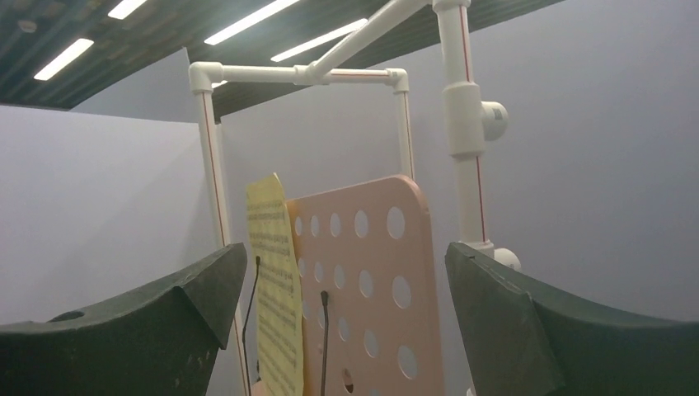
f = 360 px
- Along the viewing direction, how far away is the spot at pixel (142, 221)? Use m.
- 0.976 m.
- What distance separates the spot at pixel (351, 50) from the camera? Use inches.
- 20.0 in.
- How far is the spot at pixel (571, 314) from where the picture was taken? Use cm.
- 6.8 cm.
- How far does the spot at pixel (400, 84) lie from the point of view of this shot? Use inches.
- 28.3 in.
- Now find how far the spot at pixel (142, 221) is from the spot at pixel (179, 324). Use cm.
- 103.2 cm.
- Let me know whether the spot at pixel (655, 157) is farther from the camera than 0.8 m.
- No.
